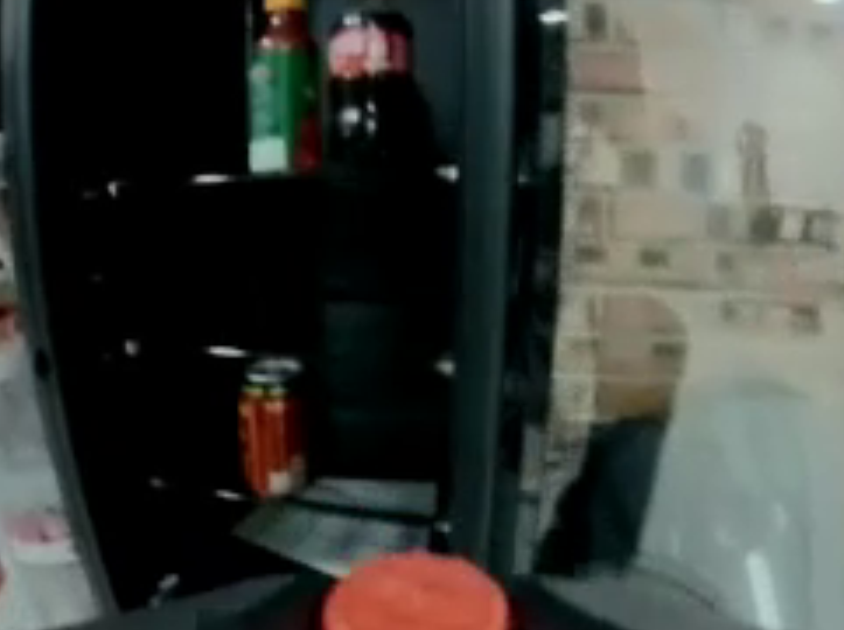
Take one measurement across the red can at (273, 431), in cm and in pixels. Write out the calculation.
Physical size ≈ 12.0 cm
Opposite edges: (273, 358), (273, 495)
Size in the image = 495 − 358 = 137 px
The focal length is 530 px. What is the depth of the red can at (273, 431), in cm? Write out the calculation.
Depth = focal length × physical size ÷ size in the image = 530 × 12.0 ÷ 137 = 46.4 cm
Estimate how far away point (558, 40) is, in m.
0.201
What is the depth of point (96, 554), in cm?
42.1
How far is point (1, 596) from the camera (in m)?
0.563
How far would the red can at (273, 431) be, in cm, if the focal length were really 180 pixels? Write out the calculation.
Depth = focal length × physical size ÷ size in the image = 180 × 12.0 ÷ 137 = 15.8 cm
